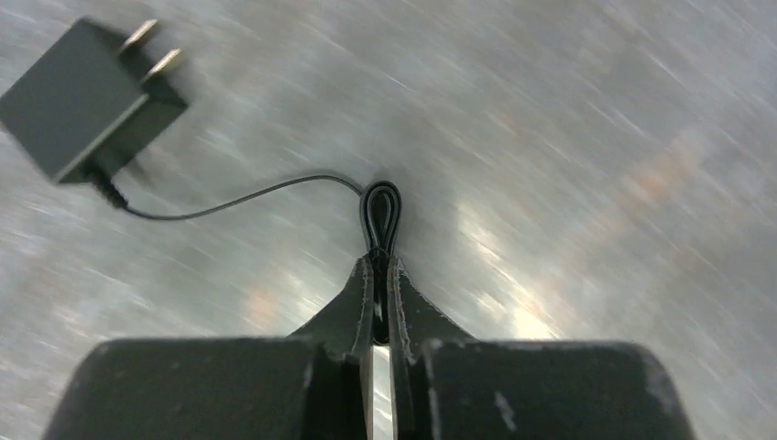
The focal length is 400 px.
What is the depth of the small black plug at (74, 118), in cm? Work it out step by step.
Actual size ≈ 5.4 cm
Edges: (31, 158), (143, 54)
Size in pixels = √((143 - 31)² + (158 - 54)²) = 153 px
Distance = focal length · actual size / size in pixels = 400 · 5.4 / 153 = 14.1 cm
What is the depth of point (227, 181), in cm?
16.1
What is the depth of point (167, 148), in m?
0.160
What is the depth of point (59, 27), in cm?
15.6
